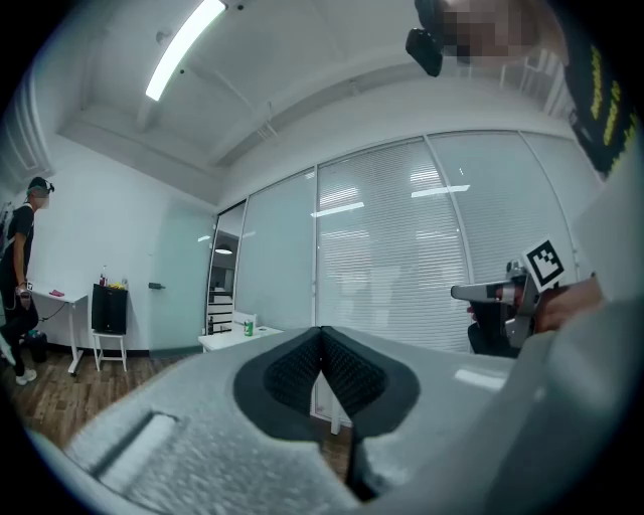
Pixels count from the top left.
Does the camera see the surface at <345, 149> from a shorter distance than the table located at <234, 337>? No.
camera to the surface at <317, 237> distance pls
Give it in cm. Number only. 131.9
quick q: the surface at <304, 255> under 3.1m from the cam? Yes.
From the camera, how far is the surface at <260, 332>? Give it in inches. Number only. 43.1
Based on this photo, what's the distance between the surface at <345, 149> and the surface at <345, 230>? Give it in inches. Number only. 35.7
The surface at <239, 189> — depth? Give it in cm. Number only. 221.7
